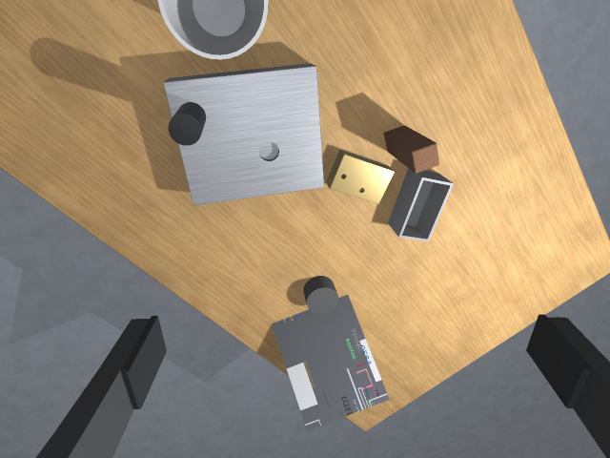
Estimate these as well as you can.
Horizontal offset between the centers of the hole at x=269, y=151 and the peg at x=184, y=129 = 0.081 m
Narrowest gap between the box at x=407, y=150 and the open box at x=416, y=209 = 0.028 m
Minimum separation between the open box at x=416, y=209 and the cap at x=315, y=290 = 0.108 m
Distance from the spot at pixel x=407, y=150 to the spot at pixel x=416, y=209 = 0.129 m
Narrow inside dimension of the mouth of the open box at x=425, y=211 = 0.035 m
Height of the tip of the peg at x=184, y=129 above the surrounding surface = 0.056 m
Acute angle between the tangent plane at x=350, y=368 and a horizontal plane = 44 deg
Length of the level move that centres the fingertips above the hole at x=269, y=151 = 0.037 m
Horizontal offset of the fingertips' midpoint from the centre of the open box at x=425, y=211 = 0.217 m
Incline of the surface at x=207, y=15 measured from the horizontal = 0 deg
